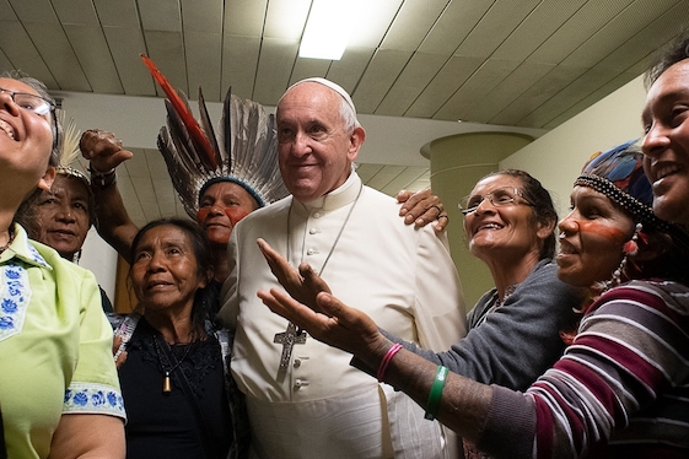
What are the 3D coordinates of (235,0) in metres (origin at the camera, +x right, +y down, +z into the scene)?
(-0.59, -1.24, 3.28)

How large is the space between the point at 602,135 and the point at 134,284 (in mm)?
2733

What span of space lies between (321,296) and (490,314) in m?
0.59

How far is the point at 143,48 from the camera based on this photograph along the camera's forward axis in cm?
377

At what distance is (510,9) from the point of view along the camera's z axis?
3.42 meters

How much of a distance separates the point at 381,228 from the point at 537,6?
7.11 ft

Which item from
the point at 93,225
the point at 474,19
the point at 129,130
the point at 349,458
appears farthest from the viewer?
the point at 129,130

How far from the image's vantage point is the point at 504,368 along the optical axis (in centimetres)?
137

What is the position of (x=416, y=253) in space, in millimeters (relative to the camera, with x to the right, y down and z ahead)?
(209, 66, 1841)

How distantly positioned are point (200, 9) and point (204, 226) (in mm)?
1641

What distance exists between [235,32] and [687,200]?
307 centimetres

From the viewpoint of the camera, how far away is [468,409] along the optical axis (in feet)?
3.16

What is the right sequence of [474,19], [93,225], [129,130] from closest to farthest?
1. [93,225]
2. [474,19]
3. [129,130]

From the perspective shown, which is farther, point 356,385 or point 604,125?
point 604,125

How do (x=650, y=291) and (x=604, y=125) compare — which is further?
(x=604, y=125)

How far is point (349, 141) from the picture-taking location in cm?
197

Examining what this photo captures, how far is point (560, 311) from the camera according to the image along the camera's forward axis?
1489 millimetres

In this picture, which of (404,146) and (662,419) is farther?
(404,146)

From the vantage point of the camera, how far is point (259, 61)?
3955 mm

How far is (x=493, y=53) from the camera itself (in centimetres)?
394

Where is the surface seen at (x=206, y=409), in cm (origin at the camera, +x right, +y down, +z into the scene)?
(-36, 47, 166)

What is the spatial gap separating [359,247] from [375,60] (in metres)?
2.43

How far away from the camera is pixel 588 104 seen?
4.79 meters
